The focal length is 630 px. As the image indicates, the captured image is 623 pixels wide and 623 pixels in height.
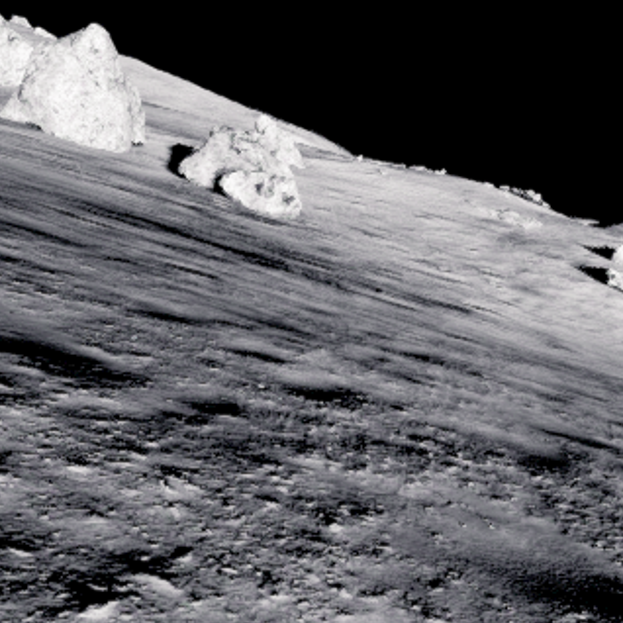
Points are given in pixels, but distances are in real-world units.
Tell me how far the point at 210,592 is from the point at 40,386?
2.09 meters

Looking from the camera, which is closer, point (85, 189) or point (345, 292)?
point (345, 292)

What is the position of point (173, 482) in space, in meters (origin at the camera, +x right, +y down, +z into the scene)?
(-0.67, 0.85, 3.07)

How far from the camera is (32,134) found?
2828 centimetres

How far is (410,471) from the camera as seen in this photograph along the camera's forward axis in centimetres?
422

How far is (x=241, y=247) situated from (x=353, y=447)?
1315 cm

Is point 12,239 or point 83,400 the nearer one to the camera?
point 83,400

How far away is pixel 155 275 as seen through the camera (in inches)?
369

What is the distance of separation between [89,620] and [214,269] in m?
10.2

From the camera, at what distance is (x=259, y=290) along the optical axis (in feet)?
36.3

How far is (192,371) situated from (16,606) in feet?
10.7

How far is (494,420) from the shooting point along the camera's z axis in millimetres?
6605

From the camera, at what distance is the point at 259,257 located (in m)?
16.3

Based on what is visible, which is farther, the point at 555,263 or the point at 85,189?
the point at 555,263

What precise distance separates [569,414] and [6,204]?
9.79 metres

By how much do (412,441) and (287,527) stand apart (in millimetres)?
2251

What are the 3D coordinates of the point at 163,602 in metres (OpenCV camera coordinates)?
(-0.52, 1.02, 2.13)

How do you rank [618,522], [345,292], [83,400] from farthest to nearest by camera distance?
[345,292] → [618,522] → [83,400]

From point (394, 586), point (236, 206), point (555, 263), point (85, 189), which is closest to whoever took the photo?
point (394, 586)

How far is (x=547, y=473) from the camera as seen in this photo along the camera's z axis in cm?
513

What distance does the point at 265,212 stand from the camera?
2651cm

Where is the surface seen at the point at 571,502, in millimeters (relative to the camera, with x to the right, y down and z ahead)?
(2026, 1476, 4508)

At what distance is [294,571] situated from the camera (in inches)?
100
